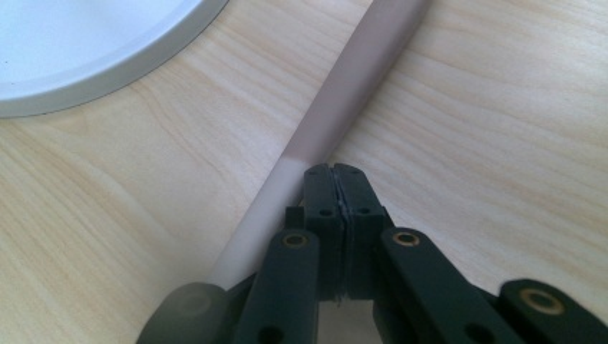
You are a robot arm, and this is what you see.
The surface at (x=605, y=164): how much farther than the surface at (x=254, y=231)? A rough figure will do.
approximately 2 centimeters
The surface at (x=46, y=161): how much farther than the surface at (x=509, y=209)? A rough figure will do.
approximately 3 centimeters
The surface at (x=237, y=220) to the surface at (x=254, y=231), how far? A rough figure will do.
approximately 3 centimeters
